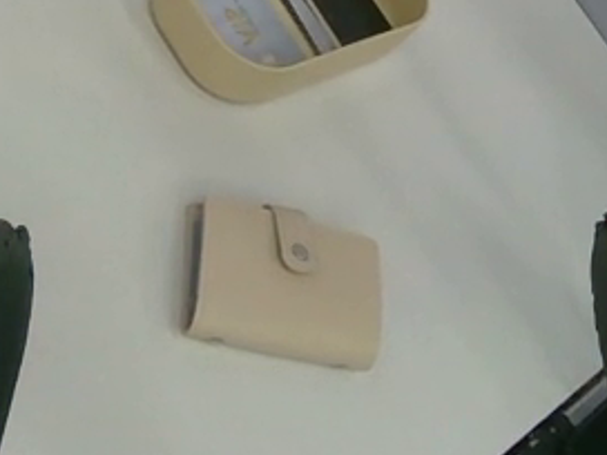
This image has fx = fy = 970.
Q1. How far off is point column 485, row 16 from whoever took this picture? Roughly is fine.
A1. About 72 centimeters.

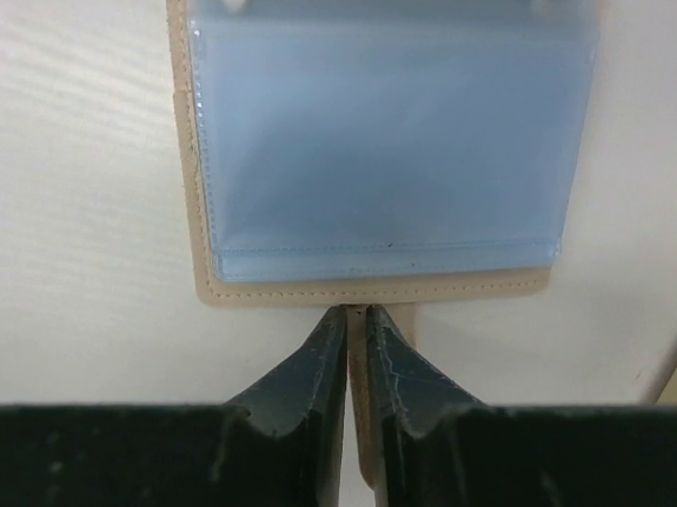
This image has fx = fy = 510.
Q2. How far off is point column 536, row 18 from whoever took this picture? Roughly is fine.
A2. About 12 centimeters.

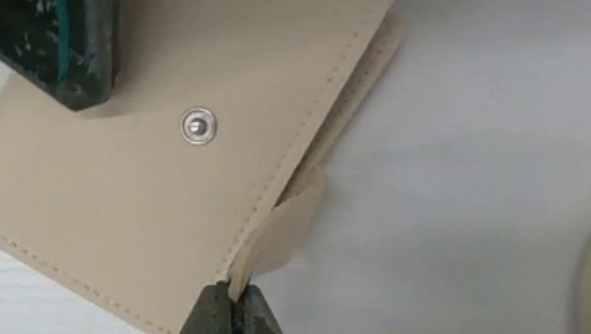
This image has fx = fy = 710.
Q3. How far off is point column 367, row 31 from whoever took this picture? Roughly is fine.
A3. About 17 centimeters.

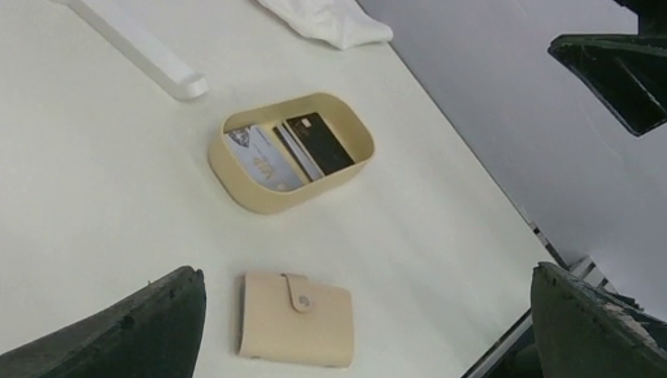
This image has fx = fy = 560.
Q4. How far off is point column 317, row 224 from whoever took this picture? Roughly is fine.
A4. About 59 centimeters.

